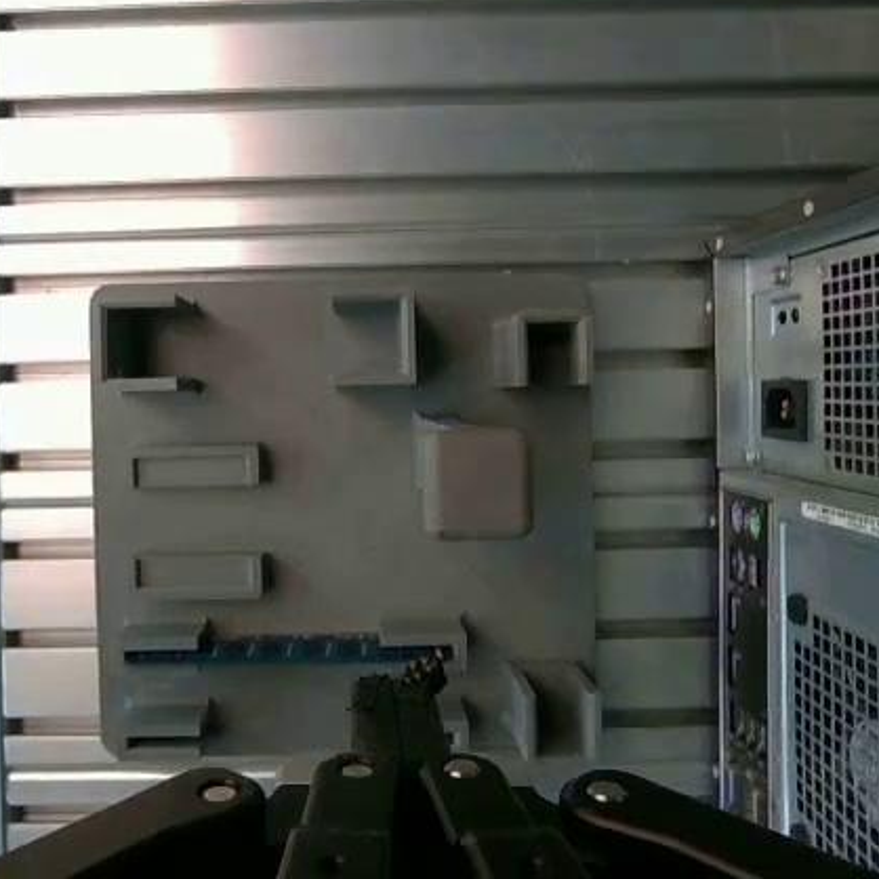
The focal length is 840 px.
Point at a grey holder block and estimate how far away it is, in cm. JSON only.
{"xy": [541, 348], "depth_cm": 35.1}
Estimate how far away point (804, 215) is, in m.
0.283
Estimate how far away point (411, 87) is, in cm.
37.0
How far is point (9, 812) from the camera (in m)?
0.373
